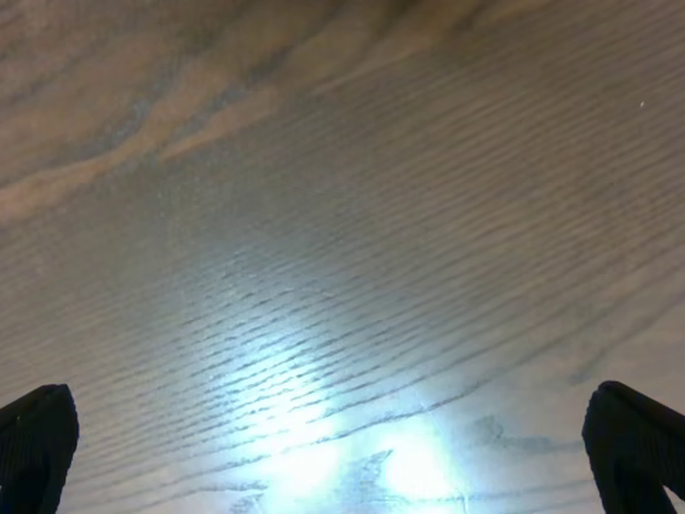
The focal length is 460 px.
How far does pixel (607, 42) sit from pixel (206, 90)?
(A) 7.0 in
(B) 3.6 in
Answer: (A) 7.0 in
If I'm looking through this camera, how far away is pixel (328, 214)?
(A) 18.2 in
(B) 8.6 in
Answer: (B) 8.6 in
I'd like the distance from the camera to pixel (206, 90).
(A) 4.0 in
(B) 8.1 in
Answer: (B) 8.1 in
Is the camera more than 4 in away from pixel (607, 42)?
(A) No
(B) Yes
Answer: (B) Yes
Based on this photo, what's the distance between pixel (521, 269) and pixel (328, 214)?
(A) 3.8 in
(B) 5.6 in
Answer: (A) 3.8 in
